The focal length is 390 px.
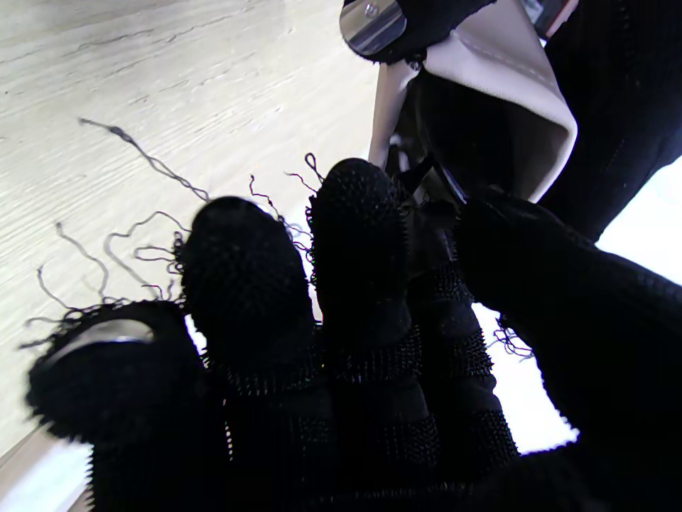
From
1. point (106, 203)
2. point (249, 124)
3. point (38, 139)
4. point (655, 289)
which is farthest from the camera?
point (249, 124)

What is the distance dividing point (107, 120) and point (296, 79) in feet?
0.57

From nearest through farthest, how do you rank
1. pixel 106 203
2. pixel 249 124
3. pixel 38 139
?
pixel 38 139 → pixel 106 203 → pixel 249 124

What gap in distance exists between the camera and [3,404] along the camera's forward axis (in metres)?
0.32

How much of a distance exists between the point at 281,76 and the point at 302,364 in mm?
307

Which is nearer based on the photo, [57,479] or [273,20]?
[273,20]

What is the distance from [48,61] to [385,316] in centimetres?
20.2

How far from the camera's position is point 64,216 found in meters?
0.25

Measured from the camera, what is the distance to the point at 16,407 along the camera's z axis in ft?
1.08

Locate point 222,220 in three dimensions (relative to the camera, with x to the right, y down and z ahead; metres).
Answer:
(-0.021, -0.006, 0.073)

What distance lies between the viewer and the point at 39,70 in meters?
0.19

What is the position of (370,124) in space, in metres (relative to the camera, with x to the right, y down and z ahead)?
(0.047, -0.204, 0.599)

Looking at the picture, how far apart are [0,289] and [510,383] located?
0.51 metres

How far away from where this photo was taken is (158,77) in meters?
0.24

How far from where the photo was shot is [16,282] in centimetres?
25.5

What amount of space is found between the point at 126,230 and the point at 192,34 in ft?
0.48

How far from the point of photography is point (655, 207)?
2.498 feet

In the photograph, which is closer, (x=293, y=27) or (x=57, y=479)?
(x=293, y=27)

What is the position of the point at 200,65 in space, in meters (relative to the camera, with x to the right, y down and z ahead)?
(-0.089, -0.123, 0.259)

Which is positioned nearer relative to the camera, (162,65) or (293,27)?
(162,65)

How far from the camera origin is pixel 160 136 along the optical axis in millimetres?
271

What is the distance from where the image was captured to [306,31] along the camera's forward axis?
1.056 feet
